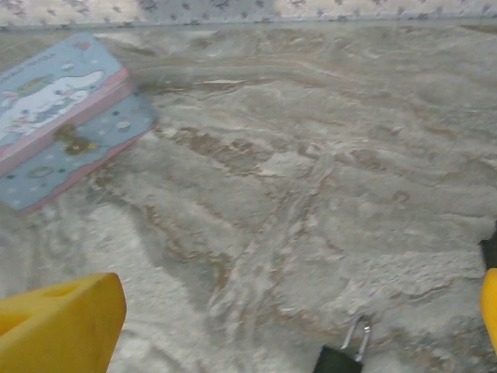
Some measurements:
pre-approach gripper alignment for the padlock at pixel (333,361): 1.0 in right; 6.9 in down.
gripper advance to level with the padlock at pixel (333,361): 4.0 in.
